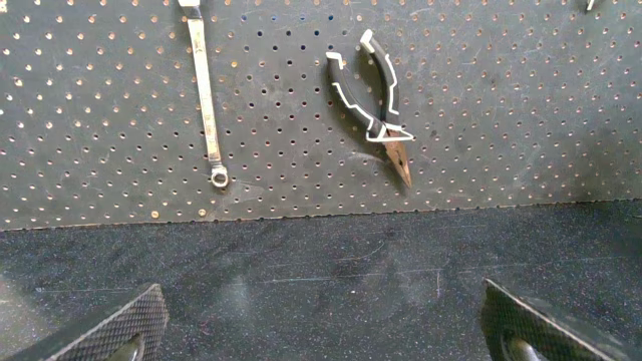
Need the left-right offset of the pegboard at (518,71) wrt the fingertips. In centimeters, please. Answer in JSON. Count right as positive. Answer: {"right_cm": 18.8}
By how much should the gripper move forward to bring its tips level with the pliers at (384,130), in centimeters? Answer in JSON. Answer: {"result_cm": 25.0}
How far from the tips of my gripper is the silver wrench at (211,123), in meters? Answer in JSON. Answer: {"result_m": 0.266}
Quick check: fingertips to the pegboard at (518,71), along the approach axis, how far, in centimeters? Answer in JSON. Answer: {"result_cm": 28.3}
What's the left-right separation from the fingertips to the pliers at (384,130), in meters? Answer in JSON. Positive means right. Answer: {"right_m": 0.055}
